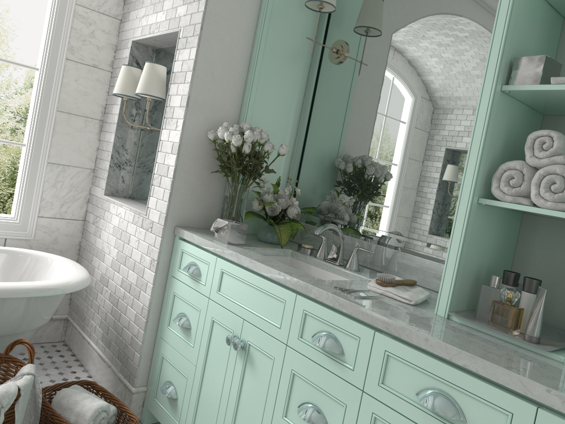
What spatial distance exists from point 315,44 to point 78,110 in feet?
5.73

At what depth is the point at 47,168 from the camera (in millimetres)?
3413

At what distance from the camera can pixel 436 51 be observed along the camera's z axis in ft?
8.06

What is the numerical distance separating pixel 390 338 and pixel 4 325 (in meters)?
1.95

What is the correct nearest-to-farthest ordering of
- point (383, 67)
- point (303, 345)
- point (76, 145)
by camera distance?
point (303, 345), point (383, 67), point (76, 145)

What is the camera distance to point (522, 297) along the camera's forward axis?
1700 millimetres

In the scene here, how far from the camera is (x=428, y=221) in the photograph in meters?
2.37

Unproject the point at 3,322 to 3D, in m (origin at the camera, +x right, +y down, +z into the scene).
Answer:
(-1.39, 0.66, 2.44)

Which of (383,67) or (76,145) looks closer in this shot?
(383,67)

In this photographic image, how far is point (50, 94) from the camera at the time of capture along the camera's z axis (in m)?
3.36

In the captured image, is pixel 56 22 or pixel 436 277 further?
pixel 56 22

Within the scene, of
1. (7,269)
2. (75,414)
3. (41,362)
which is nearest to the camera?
(75,414)

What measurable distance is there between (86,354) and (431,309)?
2.48m

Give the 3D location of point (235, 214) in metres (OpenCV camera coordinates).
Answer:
(-0.25, 0.13, 2.66)

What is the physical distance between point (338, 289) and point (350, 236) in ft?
2.75

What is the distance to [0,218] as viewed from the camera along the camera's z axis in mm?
3269

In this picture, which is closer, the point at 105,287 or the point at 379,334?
the point at 379,334

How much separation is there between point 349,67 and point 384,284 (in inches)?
56.2

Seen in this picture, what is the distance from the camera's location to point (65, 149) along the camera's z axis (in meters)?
3.47

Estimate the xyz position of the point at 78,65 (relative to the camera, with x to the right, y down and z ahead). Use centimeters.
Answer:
(-144, -89, 344)

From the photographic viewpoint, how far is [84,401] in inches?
88.7

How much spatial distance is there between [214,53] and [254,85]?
0.29 meters

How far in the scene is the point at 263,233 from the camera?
280 centimetres
